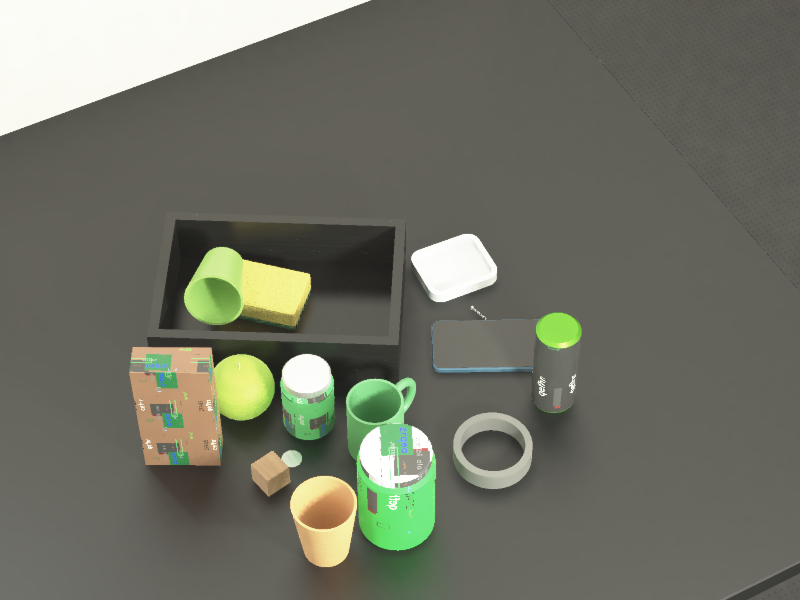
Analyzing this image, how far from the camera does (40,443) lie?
2392mm

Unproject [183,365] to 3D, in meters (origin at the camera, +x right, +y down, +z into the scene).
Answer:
(-0.241, 0.073, 2.238)

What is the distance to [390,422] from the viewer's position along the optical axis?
7.572ft

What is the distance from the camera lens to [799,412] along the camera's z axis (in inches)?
95.09

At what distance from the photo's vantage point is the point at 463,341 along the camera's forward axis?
97.50 inches

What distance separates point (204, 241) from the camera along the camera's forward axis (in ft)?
8.356

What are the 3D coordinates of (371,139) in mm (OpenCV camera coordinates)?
(-38, -216, 2708)

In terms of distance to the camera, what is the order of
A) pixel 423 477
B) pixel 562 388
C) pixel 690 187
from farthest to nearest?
pixel 690 187, pixel 562 388, pixel 423 477

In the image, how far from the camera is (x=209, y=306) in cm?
246.1

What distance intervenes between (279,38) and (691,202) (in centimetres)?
63.4

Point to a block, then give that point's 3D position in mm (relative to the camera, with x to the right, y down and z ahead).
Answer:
(270,473), at (-149, 200, 2324)

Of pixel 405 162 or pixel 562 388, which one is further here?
pixel 405 162

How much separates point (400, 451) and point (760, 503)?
17.29 inches

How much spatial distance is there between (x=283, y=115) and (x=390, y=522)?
71.7 centimetres

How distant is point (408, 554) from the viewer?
7.517 feet

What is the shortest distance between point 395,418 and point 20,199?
0.651m

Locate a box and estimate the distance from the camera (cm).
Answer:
[176, 405], 227.9 cm

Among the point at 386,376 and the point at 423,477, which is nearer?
the point at 423,477

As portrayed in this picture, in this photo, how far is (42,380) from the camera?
2.452 m
